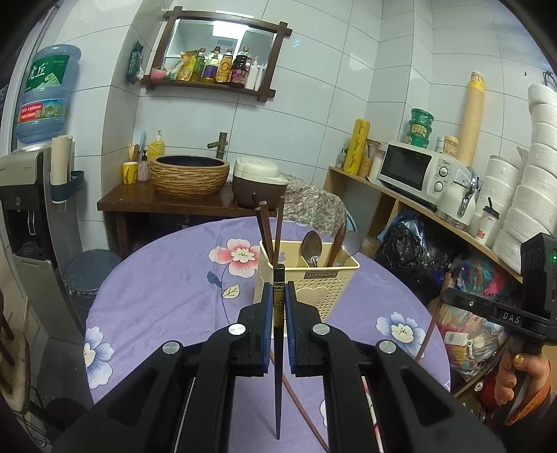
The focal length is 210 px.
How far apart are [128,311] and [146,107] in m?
1.120

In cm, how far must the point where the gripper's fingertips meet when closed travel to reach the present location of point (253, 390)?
21.0

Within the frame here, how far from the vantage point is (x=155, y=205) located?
0.723 m

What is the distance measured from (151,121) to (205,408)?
4.257 ft

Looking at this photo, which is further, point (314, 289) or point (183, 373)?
point (314, 289)

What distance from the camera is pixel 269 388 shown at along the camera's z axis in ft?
0.795

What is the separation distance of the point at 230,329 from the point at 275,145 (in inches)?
50.39

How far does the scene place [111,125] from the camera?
2.008 ft

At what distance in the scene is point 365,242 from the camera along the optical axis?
123.3 centimetres

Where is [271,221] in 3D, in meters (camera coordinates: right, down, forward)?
(-0.028, -0.041, 0.713)

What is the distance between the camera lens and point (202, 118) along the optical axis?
3.311 feet

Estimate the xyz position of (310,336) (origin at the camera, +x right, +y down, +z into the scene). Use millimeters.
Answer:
(12, 39, 75)

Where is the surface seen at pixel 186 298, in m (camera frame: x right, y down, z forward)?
(-0.172, 0.119, 0.358)

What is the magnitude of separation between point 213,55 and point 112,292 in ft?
3.836

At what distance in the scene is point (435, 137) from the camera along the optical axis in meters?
0.961

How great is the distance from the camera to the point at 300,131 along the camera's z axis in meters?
1.222

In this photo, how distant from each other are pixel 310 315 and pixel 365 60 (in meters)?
1.730

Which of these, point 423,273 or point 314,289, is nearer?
point 314,289

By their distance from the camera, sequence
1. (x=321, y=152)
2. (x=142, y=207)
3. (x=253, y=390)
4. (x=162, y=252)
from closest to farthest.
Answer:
(x=253, y=390)
(x=162, y=252)
(x=142, y=207)
(x=321, y=152)

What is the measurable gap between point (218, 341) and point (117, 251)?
1048 millimetres

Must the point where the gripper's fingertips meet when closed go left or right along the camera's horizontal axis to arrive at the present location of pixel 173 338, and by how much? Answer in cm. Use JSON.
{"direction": "left", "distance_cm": 16.4}

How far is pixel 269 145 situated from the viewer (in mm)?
1211

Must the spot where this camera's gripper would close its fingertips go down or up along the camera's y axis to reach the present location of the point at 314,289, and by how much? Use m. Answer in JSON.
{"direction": "down", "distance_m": 0.044}

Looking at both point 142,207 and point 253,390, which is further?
point 142,207

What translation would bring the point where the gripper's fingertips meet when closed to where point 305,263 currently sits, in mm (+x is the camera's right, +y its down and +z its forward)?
(42, 13, 210)

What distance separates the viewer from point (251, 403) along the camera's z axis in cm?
21.5

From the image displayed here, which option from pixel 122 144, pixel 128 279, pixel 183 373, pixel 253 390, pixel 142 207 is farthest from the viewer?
pixel 122 144
